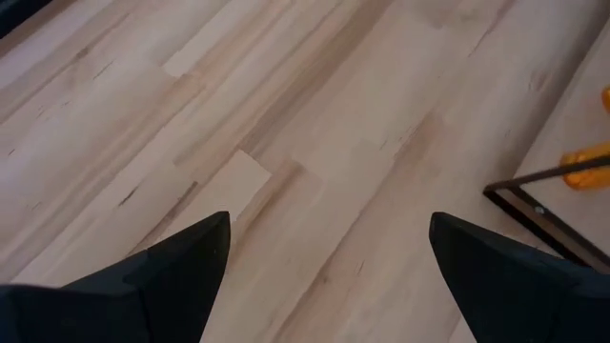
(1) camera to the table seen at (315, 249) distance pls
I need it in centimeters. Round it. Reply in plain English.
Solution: Somewhere near 30 cm.
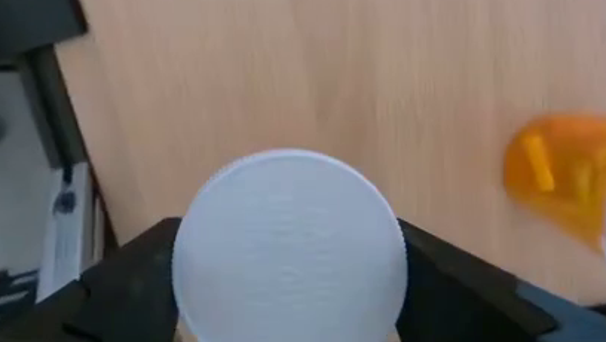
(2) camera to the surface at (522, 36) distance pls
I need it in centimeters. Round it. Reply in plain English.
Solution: Somewhere near 17 cm.
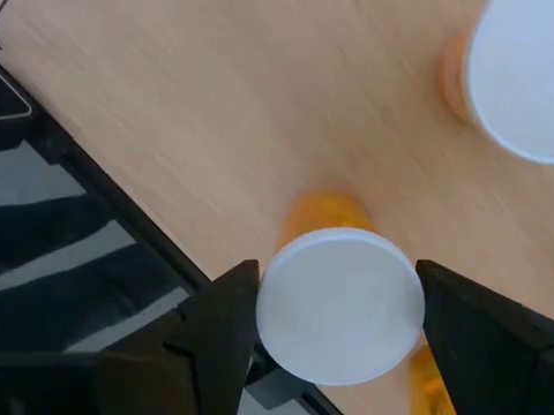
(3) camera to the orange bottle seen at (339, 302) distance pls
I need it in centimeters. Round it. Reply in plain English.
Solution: Somewhere near 9 cm.
